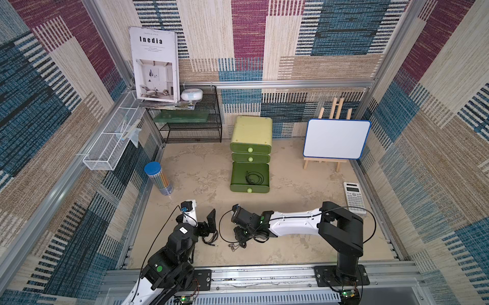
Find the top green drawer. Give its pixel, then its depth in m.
(241, 148), 0.923 m
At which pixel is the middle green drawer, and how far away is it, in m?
(242, 157), 0.983 m
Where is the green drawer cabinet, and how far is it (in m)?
(250, 145), 0.925 m
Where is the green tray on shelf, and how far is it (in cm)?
(180, 117), 95.1 cm
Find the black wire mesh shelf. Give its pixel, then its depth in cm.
(195, 121), 95.5 cm
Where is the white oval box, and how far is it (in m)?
(192, 94), 0.877 m
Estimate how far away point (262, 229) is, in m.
0.62
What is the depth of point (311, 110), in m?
1.12
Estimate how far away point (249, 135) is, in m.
0.95
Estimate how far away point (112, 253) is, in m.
0.81
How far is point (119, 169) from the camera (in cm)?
86.3
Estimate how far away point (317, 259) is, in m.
0.80
